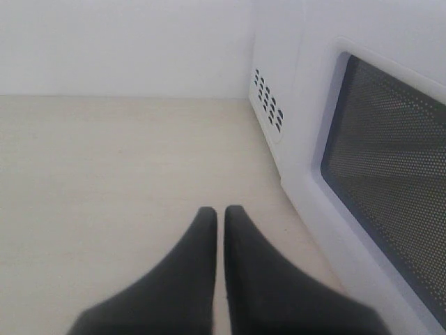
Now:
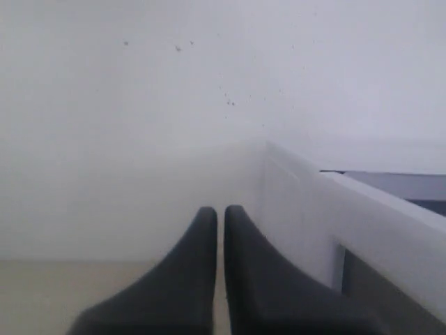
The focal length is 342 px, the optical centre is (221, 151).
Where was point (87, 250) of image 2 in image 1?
[77, 81]
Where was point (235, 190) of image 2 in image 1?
[235, 15]
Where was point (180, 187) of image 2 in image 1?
[171, 10]
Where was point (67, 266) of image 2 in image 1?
[59, 97]
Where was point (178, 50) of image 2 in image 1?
out of view
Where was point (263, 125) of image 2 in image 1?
out of view
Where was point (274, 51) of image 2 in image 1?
out of view
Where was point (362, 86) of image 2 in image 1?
out of view
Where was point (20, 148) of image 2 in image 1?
out of view
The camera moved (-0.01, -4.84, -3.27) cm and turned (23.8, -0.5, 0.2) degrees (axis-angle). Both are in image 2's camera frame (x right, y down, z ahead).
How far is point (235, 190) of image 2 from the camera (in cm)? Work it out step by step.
Same point in image 1: (235, 15)
Lens distortion: small
With the camera's turn undone = (235, 15) rotated by (-23.8, 0.5, -0.2) degrees = (237, 164)
Shift in y = 164 - 190 = -26 px
Pixels from centre = 164 - 151 = 13 px
Depth = (focal length * move down - pixels from centre * move ahead) / shift = (342 * (-4.84) - 13 * (-3.27)) / (-26) = (-1655.28 - (-42.51)) / (-26) = -1612.77 / (-26) = 62.0 cm
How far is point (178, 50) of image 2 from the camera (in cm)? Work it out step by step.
Same point in image 1: out of view, so can't triangulate
Depth ~ 58.3 cm
